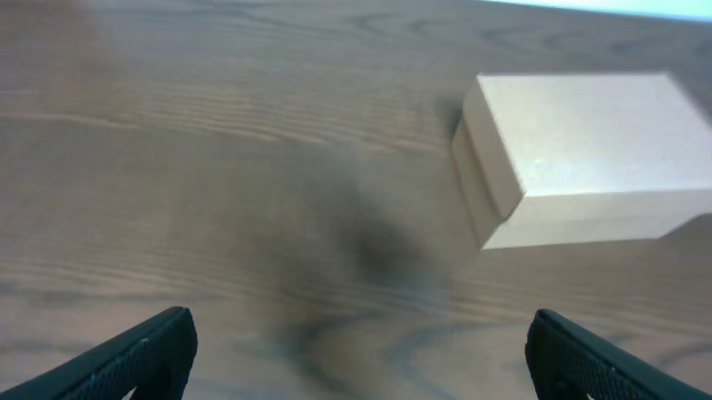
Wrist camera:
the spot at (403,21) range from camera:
54 cm
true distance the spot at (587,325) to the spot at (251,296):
30 cm
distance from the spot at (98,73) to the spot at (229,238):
31 cm
